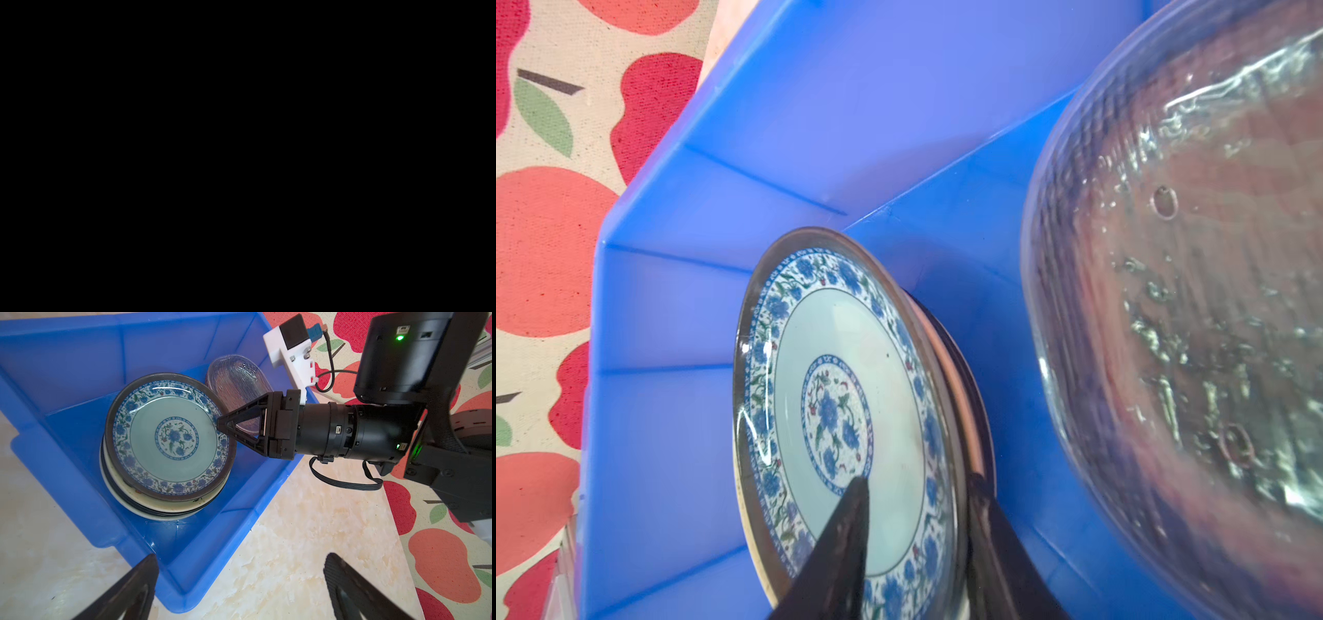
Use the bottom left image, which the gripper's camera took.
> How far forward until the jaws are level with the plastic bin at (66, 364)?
123 mm
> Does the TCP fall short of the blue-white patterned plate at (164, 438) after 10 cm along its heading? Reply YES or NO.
YES
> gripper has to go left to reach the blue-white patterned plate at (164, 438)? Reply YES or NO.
YES
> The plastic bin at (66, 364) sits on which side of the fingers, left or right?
left
